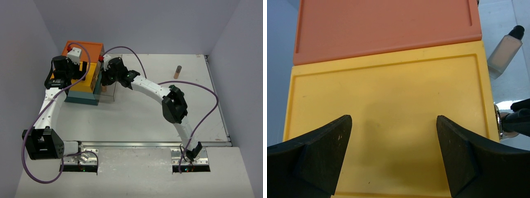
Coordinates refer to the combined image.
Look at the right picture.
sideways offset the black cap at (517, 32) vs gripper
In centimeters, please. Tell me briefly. The lateral offset of the black cap at (517, 32) from the gripper fingertips is 21.0cm right.
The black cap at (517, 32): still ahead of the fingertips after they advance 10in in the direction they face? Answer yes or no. no
